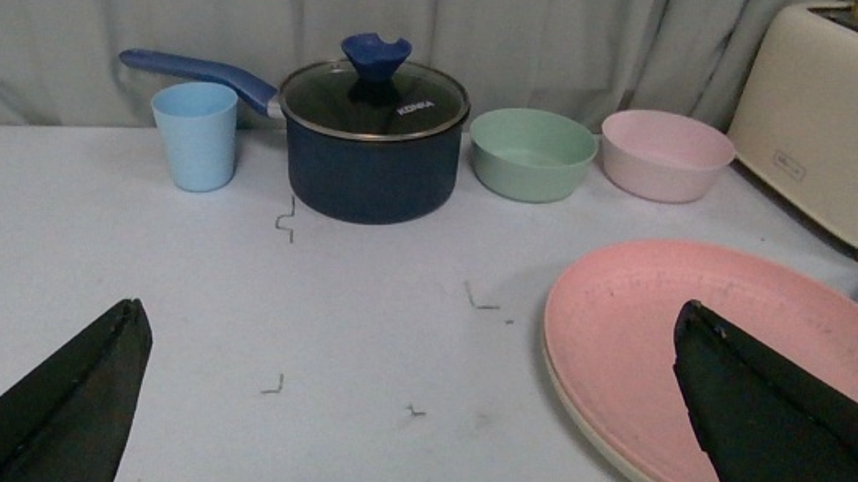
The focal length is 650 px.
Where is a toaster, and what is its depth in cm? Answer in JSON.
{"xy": [795, 123], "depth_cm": 58.1}
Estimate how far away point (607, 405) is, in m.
0.388
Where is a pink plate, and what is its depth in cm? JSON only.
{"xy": [615, 304], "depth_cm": 46.1}
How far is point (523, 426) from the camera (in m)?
0.387
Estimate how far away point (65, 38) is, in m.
0.619
